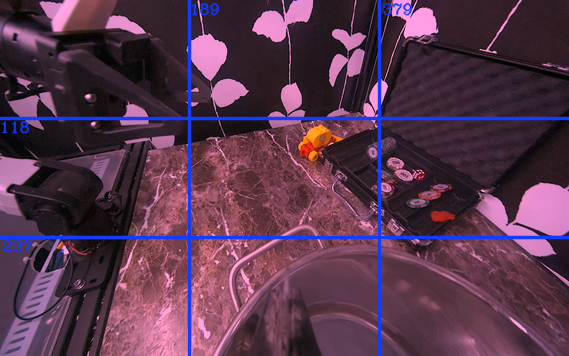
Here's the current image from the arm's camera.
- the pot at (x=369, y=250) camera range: 18.9 cm.
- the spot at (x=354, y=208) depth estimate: 43.4 cm.
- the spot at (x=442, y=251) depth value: 36.5 cm.
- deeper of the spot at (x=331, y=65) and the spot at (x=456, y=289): The spot at (x=331, y=65).
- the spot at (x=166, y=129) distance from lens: 17.9 cm.
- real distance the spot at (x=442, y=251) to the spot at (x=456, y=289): 24.6 cm.
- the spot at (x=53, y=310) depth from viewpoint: 30.2 cm.
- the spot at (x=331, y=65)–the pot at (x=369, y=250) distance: 61.1 cm.
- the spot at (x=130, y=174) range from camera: 50.8 cm.
